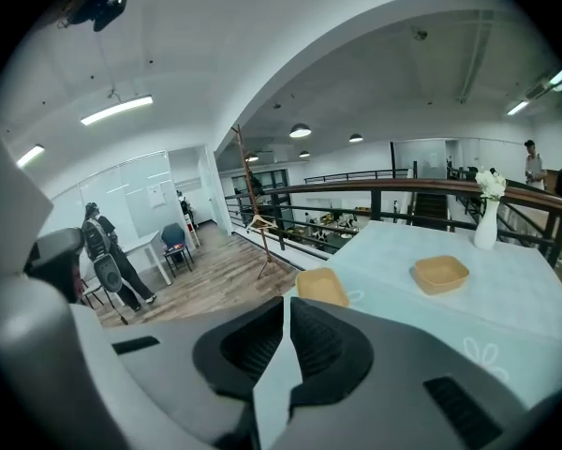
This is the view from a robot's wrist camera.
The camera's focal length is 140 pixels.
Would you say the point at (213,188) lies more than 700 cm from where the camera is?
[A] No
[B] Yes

A

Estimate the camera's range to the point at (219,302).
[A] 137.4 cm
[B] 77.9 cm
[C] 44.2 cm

A

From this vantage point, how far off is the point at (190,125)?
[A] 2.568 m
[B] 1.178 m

A

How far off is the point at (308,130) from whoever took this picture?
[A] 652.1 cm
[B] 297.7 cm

B

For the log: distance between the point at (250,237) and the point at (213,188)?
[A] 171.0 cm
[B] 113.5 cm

A

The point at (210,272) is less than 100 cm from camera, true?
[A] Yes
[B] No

B

